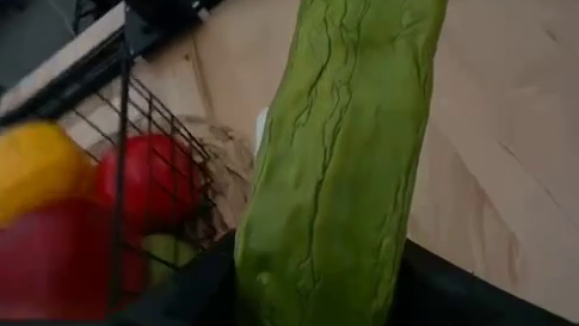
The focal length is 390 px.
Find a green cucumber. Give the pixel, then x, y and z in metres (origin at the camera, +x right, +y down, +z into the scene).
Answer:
[342, 168], at (0.011, 0.001, 0.079)

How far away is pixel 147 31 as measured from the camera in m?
0.52

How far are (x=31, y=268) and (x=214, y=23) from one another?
0.39 meters

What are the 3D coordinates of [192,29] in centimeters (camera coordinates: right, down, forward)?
(-12.7, -17.4, 51.1)

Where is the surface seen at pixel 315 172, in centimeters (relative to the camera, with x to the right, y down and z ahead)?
(0.5, 0.2, 7.9)

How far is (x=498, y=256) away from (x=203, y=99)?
0.32m

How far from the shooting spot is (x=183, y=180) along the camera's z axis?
307mm

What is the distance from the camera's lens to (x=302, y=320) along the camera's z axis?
8.0cm

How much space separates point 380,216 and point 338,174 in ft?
0.04

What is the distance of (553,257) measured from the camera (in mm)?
221

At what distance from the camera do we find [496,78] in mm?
288

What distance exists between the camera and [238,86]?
1.359 ft

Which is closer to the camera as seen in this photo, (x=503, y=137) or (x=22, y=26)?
(x=503, y=137)

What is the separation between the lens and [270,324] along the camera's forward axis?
8.1 centimetres

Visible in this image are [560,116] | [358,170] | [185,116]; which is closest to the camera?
[358,170]

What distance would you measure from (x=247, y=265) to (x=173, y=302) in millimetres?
21

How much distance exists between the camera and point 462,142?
276 mm

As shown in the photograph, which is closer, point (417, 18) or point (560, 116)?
point (417, 18)
